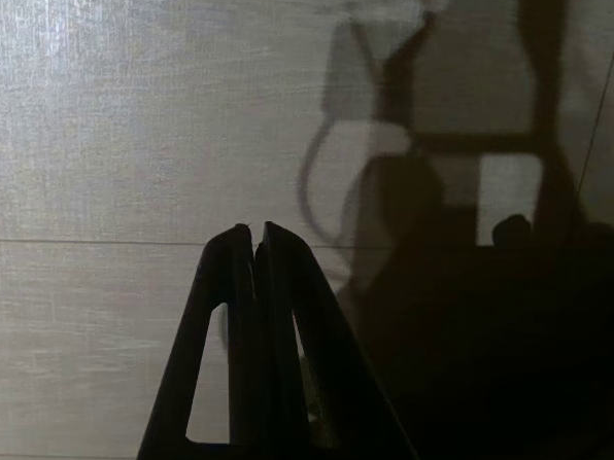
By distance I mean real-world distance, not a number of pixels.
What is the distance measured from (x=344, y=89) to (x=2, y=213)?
0.251 m

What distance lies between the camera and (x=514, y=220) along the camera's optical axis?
0.507 meters

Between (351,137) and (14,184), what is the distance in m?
0.234

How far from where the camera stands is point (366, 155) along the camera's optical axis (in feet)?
1.562

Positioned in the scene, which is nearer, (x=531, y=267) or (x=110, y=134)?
(x=110, y=134)

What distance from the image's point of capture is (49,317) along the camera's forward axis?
1.588 feet

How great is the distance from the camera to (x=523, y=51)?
466mm

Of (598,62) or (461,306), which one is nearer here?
(598,62)

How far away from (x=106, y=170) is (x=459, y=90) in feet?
0.792

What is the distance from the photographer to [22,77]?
1.391 ft

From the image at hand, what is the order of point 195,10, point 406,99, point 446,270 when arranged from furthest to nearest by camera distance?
point 446,270
point 406,99
point 195,10

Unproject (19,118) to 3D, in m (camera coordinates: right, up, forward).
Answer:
(-0.193, 0.076, 0.432)

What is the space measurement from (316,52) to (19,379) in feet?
1.089

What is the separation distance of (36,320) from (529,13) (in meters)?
0.397

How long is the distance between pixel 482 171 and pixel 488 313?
0.112 metres

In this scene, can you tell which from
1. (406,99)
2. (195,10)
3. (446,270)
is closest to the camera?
(195,10)

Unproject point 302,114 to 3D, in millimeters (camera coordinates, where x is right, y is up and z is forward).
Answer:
(-5, 77, 460)

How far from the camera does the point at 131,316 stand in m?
0.492

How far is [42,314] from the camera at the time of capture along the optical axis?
0.482m

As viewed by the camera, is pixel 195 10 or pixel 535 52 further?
pixel 535 52

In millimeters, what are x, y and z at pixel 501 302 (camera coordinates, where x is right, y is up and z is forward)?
(142, -54, 529)

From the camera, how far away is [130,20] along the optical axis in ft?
1.389

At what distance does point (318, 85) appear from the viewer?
0.455 m
